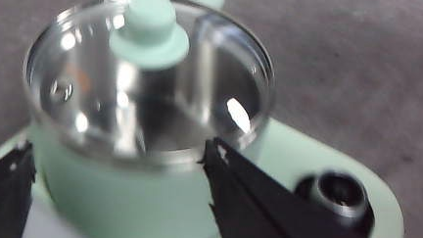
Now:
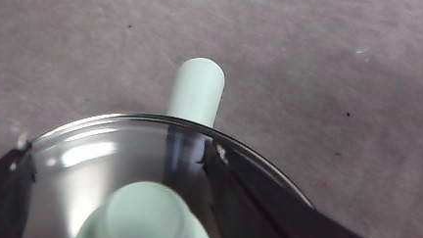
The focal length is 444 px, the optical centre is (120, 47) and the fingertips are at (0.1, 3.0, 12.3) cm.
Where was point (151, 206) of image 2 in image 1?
[154, 5]
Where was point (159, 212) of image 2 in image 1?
[158, 8]
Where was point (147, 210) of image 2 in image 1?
[151, 5]
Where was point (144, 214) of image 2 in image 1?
[150, 7]
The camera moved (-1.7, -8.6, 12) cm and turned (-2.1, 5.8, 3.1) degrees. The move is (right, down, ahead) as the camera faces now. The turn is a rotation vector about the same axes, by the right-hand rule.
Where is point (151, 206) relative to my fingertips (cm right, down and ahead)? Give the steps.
Same point in image 1: (154, 5)
Lens distortion: small
Without the rotation = (154, 5) rotated by (2.1, -5.8, -3.1) degrees = (106, -12)
Disparity in y = -12 - 206 = -218 px
Pixels from centre = -12 - 47 = -59 px
Depth = (focal length * move down - pixels from centre * move ahead) / disparity = (444 * (-8.6) - (-59) * 12) / (-218) = (-3818.4 - (-708)) / (-218) = -3110.4 / (-218) = 14.3 cm
Right of the camera = (x - centre x) * depth / focal length = (151 - 120) * 14.3 / 444 = 1.0 cm
Down from the camera = (y - centre y) * depth / focal length = (206 - 47) * 14.3 / 444 = 5.1 cm
Offset = (right, down, depth) - fingertips = (1.0, 5.1, 14.3) - (0.1, 3.0, 12.3) = (0.9, 2.1, 2.0) cm
Between the fingers? no
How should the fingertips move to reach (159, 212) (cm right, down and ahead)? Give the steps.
Same point in image 1: (158, 8)
Lens distortion: small
Without the rotation = (158, 8) rotated by (2.1, -5.8, -3.1) degrees = (110, -9)
Disparity in y = -9 - 212 = -221 px
Pixels from centre = -9 - 47 = -56 px
Depth = (focal length * move down - pixels from centre * move ahead) / disparity = (444 * (-8.6) - (-56) * 12) / (-221) = (-3818.4 - (-672)) / (-221) = -3146.4 / (-221) = 14.2 cm
Right of the camera = (x - centre x) * depth / focal length = (159 - 120) * 14.2 / 444 = 1.2 cm
Down from the camera = (y - centre y) * depth / focal length = (212 - 47) * 14.2 / 444 = 5.3 cm
Offset = (right, down, depth) - fingertips = (1.2, 5.3, 14.2) - (0.1, 3.0, 12.3) = (1.1, 2.3, 1.9) cm
Between the fingers? no
